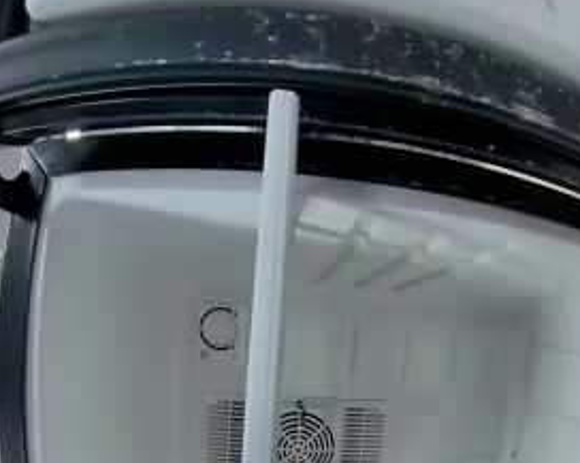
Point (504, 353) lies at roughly 0.333 meters from the camera.
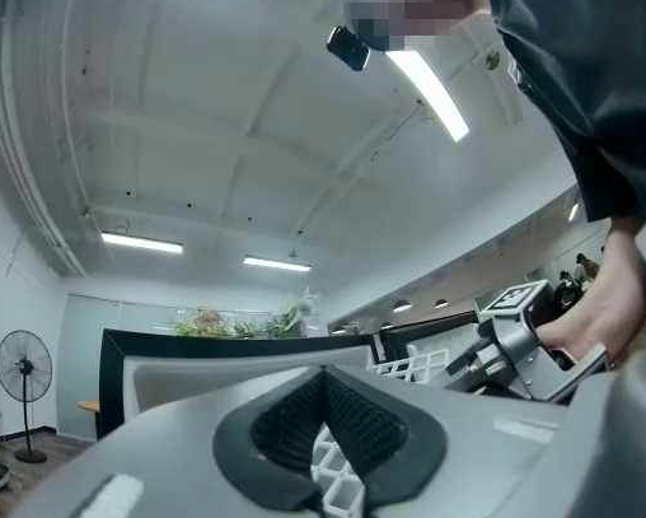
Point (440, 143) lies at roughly 2.675 meters from the camera.
